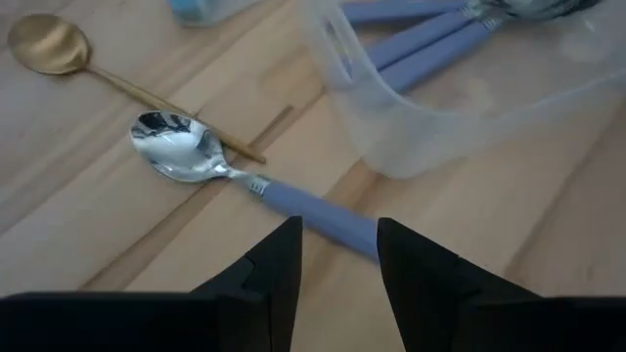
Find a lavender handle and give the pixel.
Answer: [318, 214]
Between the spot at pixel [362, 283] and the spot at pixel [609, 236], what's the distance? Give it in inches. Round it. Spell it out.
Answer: five inches
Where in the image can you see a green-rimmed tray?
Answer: can't see any green-rimmed tray
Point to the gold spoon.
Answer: [59, 44]
